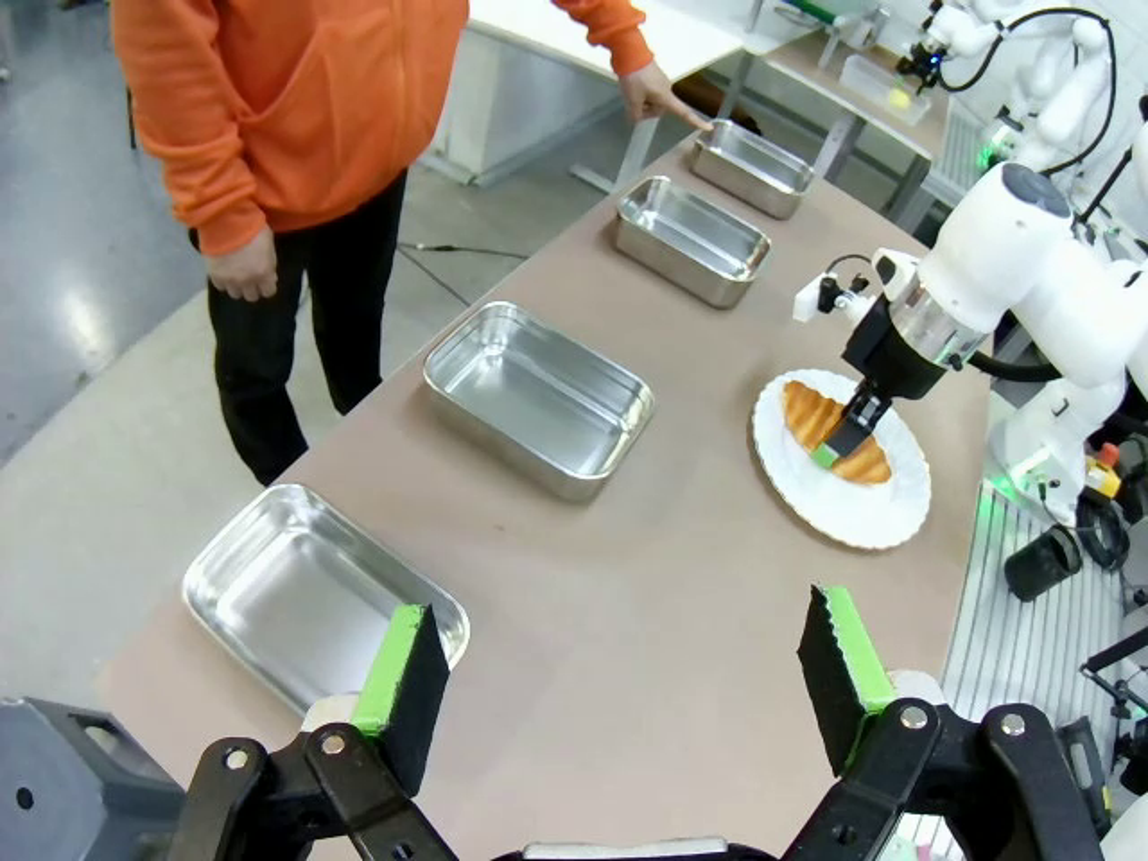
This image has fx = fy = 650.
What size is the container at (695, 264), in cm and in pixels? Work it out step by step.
Physical span ≈ 19.3 cm
Opposite edges: (620, 200), (755, 279)
Span in the image = √((755 - 620)² + (279 - 200)²) = 156 px
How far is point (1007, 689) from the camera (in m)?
0.699
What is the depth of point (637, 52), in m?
0.815
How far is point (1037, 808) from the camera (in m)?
0.069
